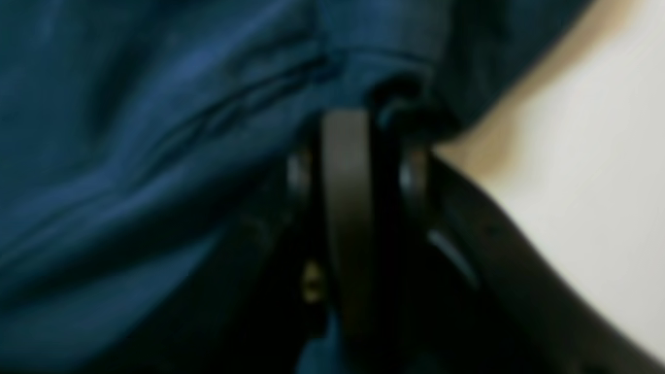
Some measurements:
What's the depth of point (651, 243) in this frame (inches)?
Around 4.2 inches
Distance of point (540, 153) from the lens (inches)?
Around 4.4 inches
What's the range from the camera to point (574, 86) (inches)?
Around 4.3 inches
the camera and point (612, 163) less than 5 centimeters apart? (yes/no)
No
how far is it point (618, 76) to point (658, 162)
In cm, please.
Around 2.0 centimeters
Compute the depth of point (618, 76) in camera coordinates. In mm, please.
Around 108 millimeters
